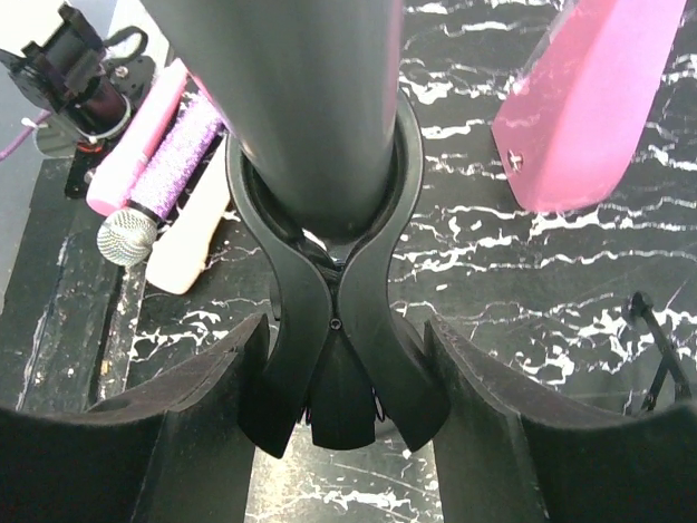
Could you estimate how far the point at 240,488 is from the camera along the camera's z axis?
0.350 feet

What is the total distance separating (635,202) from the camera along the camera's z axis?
0.397 m

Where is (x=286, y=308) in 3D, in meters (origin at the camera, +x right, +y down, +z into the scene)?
(-0.016, 0.012, 0.111)

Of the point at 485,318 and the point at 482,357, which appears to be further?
the point at 485,318

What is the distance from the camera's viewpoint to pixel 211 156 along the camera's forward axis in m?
0.481

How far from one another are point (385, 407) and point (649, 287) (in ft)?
1.170

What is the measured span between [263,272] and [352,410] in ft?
1.039

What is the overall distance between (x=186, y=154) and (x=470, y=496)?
1.449 feet

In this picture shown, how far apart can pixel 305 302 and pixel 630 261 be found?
371mm

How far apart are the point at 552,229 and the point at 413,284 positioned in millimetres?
138

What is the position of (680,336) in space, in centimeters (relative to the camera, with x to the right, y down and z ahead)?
(27.1, 6.1, 35.0)

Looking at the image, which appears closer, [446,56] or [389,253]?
[389,253]

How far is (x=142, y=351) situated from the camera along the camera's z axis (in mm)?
409

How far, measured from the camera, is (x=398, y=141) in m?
0.108

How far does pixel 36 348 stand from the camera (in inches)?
16.69

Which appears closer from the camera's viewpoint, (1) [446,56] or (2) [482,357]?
(2) [482,357]

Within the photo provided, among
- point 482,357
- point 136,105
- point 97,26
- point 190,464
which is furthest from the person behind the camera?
point 97,26

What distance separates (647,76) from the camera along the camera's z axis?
29.1 cm

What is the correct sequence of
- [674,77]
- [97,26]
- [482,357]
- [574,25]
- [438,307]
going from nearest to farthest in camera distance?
[482,357], [574,25], [438,307], [674,77], [97,26]

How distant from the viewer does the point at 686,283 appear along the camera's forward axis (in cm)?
36.4

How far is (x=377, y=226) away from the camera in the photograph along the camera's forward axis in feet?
0.373

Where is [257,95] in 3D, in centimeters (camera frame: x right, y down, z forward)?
(-1.5, -2.7, 7.2)

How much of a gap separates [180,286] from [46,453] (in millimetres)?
377
